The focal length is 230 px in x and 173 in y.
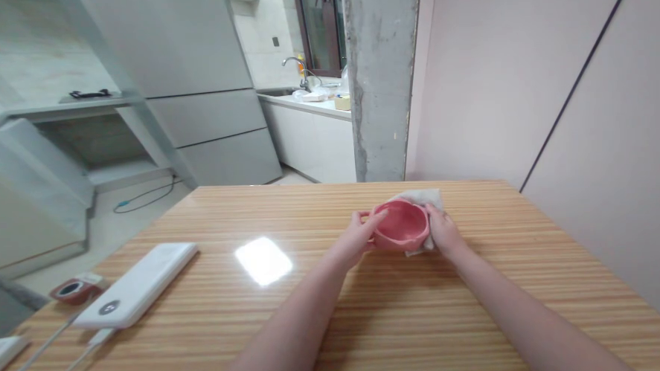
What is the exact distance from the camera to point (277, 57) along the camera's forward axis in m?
1.997

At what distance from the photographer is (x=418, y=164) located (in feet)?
2.664

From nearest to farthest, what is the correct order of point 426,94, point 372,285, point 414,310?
point 414,310 < point 372,285 < point 426,94

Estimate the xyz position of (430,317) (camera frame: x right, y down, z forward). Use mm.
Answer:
(139, 233, 336)

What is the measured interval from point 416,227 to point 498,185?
1.041 feet

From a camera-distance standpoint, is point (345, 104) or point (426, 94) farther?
point (345, 104)

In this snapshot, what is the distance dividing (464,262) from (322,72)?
210.1cm

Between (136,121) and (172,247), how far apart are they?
1.754 metres

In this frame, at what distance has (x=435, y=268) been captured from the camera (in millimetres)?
397

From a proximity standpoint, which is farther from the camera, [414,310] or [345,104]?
[345,104]

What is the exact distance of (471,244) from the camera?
1.397ft

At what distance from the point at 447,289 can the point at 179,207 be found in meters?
0.624

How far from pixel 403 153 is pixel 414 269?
49.9cm

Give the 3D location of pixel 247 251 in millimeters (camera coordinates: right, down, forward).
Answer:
(-162, 174, 553)

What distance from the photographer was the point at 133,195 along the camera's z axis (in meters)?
2.211

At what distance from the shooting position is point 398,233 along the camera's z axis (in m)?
0.431

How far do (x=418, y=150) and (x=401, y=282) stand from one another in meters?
0.569

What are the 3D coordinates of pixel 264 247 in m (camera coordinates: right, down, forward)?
(-0.129, 0.166, 0.556)

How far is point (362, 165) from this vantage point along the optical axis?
100.6 centimetres

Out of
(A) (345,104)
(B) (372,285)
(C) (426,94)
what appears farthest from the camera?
(A) (345,104)

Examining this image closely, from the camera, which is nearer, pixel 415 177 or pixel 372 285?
pixel 372 285

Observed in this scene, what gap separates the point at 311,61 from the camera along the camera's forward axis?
6.141 ft

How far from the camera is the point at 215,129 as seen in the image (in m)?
1.472
